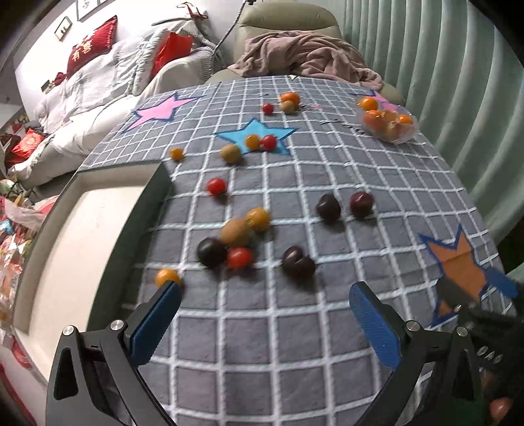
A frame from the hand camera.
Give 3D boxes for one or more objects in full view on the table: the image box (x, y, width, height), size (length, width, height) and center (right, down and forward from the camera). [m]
- red cherry tomato: [206, 178, 21, 18]; [0.019, 0.015, 0.017]; [-0.047, -0.024, 0.210] m

